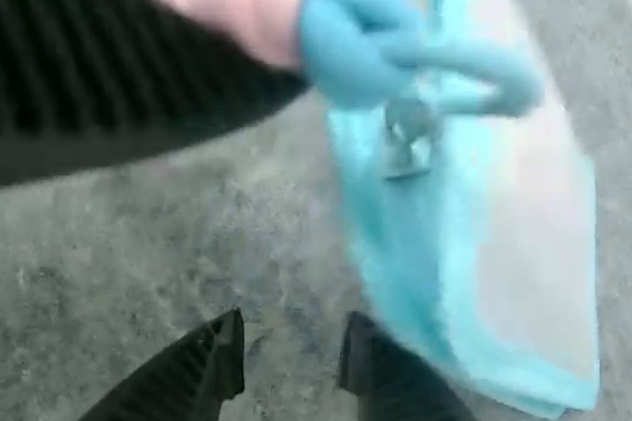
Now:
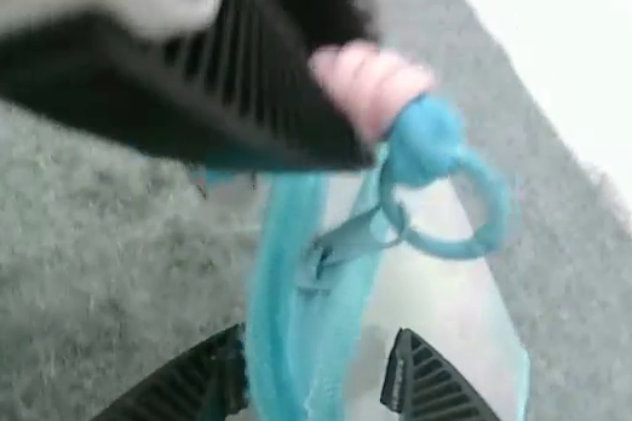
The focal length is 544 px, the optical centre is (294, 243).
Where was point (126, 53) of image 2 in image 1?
on the gripper
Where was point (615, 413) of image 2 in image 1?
out of view
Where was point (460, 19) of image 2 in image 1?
out of view
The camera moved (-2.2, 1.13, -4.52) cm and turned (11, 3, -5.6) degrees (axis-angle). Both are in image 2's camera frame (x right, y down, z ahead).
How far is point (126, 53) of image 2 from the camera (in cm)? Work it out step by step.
Same point in image 1: it moves with the camera, so can't triangulate
Depth ≈ 5.3 cm
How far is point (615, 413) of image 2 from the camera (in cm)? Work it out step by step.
Same point in image 1: out of view, so can't triangulate
Depth ≈ 31.9 cm
